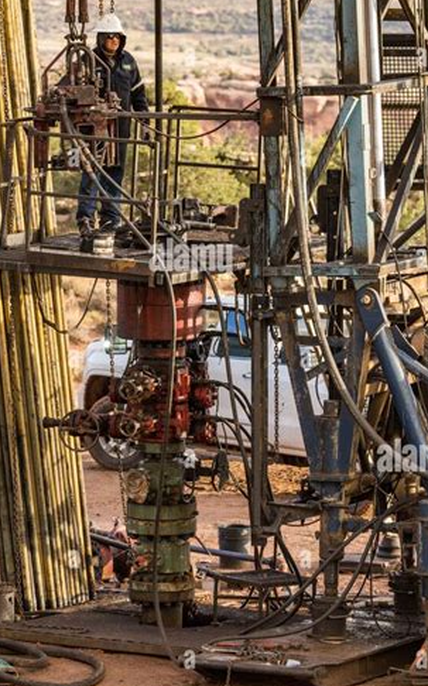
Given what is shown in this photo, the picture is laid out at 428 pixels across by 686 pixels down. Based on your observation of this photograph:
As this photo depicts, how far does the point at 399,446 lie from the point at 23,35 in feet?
15.3

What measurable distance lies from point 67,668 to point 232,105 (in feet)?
140

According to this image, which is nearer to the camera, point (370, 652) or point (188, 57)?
point (370, 652)

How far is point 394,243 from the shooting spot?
15909mm

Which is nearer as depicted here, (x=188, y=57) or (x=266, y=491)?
(x=266, y=491)

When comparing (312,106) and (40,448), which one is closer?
(40,448)

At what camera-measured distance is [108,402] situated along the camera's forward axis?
1665 centimetres

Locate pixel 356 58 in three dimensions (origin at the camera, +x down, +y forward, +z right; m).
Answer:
(-2.12, 15.48, 1.06)

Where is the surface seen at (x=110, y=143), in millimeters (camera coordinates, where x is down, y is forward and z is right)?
(-1619, 16803, -835)

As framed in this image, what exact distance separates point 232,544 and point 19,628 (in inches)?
131

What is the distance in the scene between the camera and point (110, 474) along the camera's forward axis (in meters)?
25.4

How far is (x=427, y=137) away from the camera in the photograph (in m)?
16.0

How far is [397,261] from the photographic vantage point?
15655 mm

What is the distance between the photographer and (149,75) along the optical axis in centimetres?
6209

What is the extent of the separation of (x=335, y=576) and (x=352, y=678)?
3.16 ft

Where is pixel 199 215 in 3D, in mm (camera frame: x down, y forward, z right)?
(-1064, 17277, -117)

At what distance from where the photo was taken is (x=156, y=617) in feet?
53.6

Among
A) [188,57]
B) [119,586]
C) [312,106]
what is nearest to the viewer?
[119,586]

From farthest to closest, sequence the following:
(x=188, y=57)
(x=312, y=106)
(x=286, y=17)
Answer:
(x=188, y=57) > (x=312, y=106) > (x=286, y=17)

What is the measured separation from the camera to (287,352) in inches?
617

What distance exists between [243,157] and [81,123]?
33.2m

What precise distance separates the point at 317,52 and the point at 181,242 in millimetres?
63553

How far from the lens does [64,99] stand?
1565 cm
